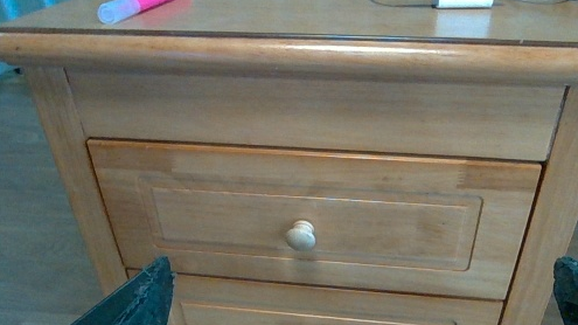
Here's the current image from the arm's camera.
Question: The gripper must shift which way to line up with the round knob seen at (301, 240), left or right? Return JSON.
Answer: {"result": "left"}

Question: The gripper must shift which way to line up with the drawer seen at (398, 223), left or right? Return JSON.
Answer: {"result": "right"}

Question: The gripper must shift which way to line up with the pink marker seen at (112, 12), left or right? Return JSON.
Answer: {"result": "left"}

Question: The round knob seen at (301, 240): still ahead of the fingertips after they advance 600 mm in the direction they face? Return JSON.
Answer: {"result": false}

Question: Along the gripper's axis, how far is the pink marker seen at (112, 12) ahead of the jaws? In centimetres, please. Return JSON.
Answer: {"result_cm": 28.1}

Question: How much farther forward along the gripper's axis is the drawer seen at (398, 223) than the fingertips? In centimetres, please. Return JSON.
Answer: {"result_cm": 24.0}

